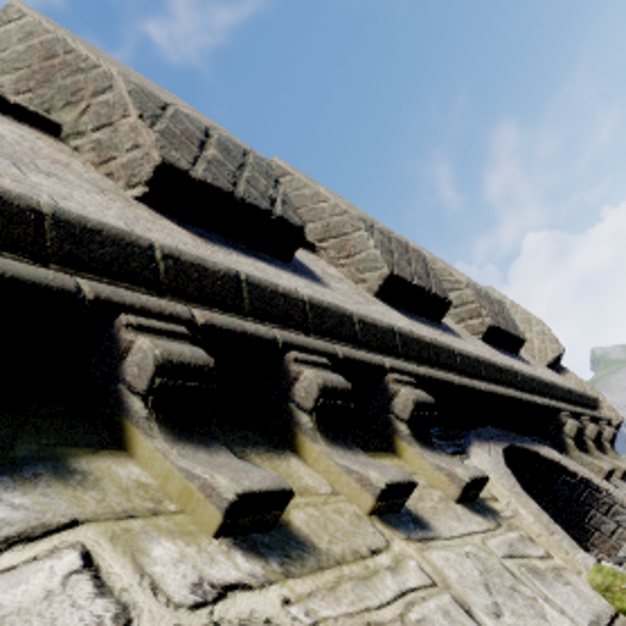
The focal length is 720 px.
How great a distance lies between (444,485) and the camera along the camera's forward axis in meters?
4.06

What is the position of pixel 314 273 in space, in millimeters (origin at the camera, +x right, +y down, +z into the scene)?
(53, -269, 5650)

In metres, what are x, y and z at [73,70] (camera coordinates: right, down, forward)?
(-1.32, -1.35, 4.79)

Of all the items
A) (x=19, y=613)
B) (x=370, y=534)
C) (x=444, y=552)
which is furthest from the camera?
(x=444, y=552)

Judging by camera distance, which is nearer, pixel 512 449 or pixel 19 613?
pixel 19 613

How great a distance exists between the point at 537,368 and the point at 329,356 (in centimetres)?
630

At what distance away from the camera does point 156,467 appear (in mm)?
2591

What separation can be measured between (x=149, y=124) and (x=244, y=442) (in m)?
2.05

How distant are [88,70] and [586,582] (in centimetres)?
417

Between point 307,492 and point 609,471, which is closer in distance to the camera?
point 307,492

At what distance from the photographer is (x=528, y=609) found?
3.14 metres

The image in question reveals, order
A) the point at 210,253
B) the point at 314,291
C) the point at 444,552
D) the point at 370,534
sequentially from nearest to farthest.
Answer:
1. the point at 370,534
2. the point at 444,552
3. the point at 210,253
4. the point at 314,291

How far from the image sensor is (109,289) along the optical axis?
2853mm

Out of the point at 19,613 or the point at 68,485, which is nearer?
the point at 19,613

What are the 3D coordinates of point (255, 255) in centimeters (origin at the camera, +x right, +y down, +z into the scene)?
(-32, -34, 490)

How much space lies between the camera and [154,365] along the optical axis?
268 cm

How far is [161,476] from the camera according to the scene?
8.44 feet

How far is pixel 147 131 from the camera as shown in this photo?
4.40 metres

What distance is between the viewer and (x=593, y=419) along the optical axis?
8973 mm

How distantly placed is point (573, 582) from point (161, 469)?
8.37 ft

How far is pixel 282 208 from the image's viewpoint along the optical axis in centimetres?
524

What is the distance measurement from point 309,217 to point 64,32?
100 inches

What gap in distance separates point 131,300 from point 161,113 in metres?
2.10
